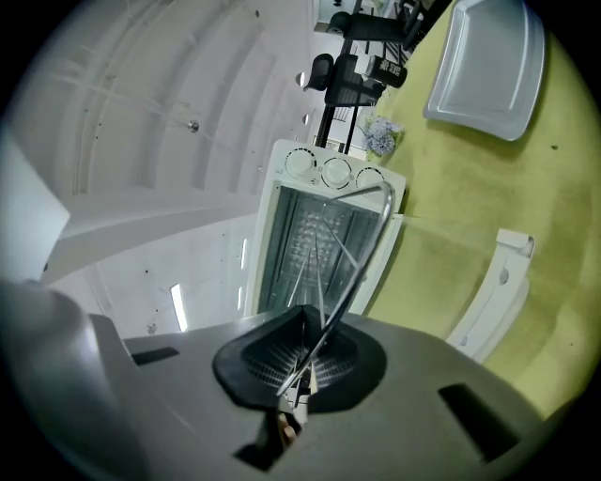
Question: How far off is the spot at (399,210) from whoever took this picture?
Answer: 26.9 cm

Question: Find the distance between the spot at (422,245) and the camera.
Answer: 18.7 cm

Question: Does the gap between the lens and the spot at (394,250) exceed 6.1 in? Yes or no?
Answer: Yes

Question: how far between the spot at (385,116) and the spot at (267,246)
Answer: 59.9 cm

